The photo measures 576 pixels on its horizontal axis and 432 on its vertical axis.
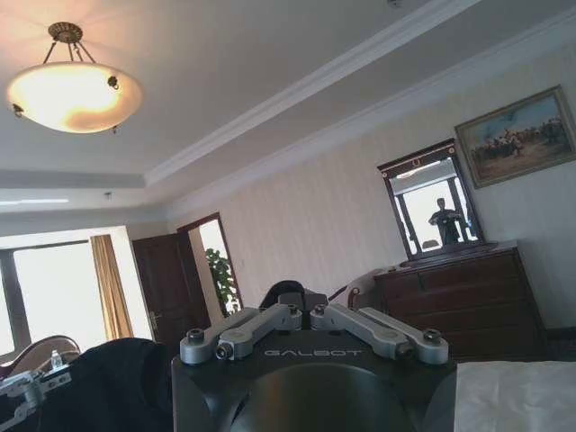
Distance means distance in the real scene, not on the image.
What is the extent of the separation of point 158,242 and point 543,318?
4.469 metres

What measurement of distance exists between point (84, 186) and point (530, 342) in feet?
13.846

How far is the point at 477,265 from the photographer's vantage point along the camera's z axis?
2713 millimetres

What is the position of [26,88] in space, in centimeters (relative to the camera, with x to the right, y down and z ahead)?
(-99.1, -50.3, 134.4)

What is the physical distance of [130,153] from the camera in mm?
3362

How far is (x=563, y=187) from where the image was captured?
275.8 cm

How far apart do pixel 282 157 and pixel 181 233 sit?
2.089 meters

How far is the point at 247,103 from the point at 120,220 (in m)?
2.941

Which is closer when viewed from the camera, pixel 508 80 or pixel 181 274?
pixel 508 80

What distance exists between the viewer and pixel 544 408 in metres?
1.078

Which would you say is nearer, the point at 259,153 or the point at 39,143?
the point at 39,143

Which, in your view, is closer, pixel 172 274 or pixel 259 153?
pixel 259 153

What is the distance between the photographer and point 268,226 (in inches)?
172.17

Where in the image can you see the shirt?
(117, 382)

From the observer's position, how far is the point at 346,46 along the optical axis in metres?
2.455

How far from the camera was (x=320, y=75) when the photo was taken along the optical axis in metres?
2.717

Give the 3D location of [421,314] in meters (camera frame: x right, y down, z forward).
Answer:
(1.169, 0.812, 2.970)

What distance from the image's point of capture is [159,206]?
213.60 inches
